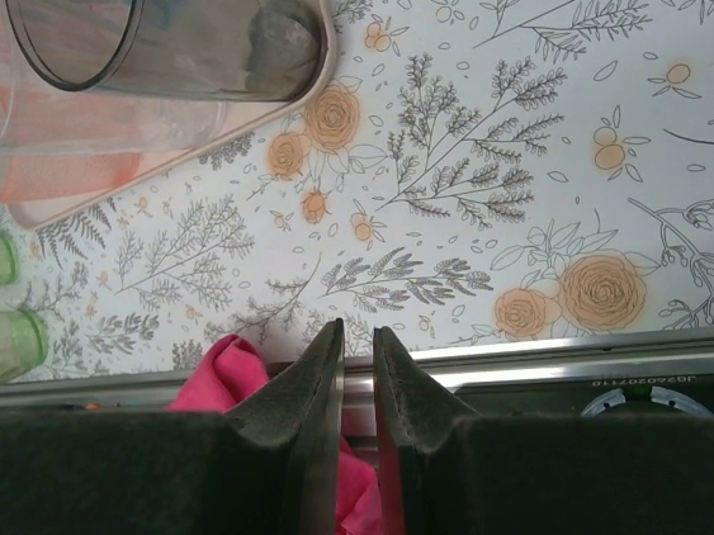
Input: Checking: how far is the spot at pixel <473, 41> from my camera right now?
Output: About 25.6 centimeters.
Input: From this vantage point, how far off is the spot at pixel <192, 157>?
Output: About 36.0 centimeters.
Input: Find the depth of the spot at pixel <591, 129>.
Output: About 23.5 centimeters.
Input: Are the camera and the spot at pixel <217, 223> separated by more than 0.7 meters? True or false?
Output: False.
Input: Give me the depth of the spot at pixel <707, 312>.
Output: About 22.3 centimeters.
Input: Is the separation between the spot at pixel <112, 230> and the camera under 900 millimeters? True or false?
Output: True.
